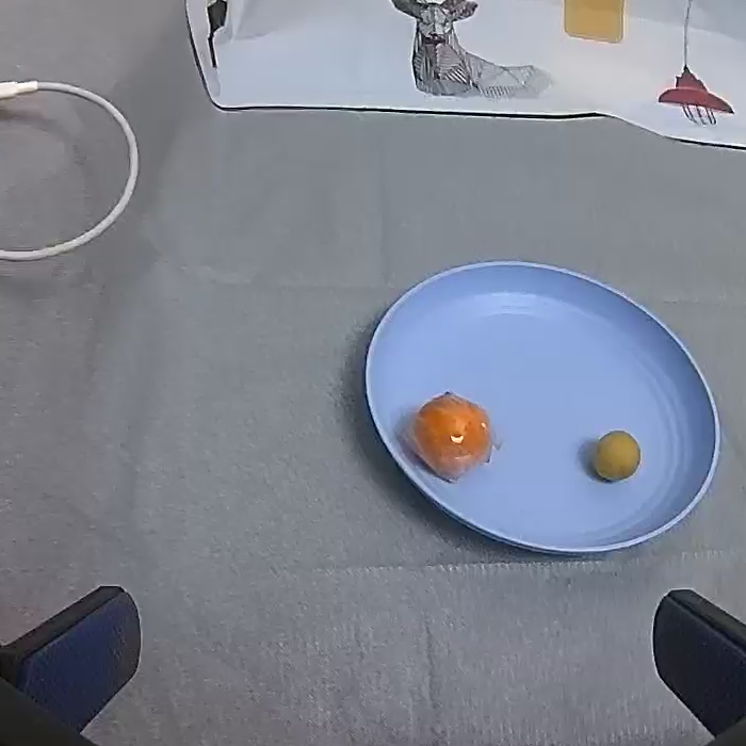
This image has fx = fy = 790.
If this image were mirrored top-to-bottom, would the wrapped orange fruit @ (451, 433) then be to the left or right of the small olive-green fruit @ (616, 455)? Left
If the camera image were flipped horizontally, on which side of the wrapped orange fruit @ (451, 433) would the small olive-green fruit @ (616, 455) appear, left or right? Left
